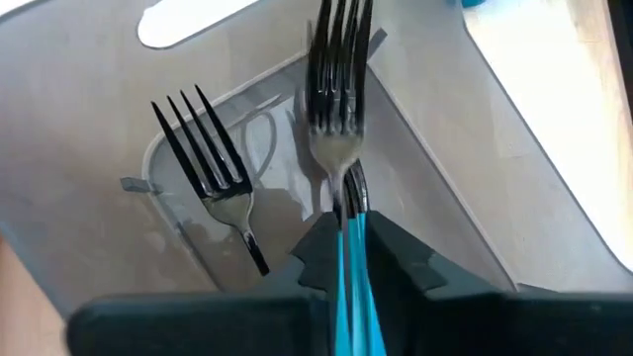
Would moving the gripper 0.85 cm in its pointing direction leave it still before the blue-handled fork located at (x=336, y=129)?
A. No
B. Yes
B
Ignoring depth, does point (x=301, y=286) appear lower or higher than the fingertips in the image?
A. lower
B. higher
A
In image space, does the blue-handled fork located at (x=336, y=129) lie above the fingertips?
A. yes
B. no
A
